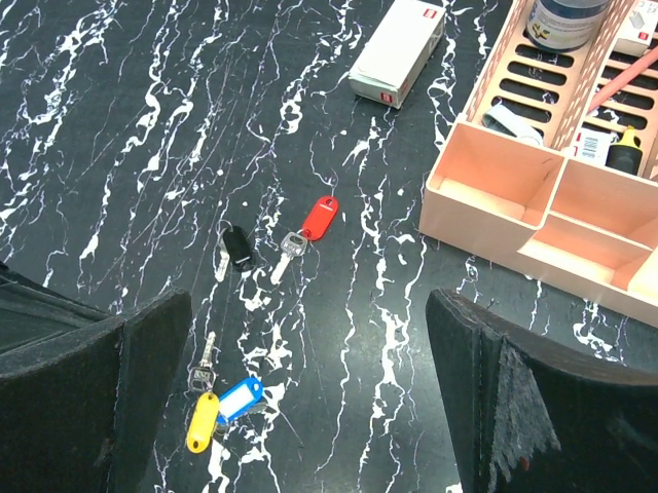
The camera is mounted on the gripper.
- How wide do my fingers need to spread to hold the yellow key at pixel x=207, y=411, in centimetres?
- Approximately 2.2 cm.
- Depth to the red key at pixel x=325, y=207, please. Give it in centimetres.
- 39.2 cm from the camera.
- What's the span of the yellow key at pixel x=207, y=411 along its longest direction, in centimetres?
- around 4.9 cm
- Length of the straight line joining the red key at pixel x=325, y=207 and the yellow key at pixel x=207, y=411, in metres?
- I'd say 0.210 m.
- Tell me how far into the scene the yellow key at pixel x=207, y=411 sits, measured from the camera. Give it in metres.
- Its depth is about 0.342 m.
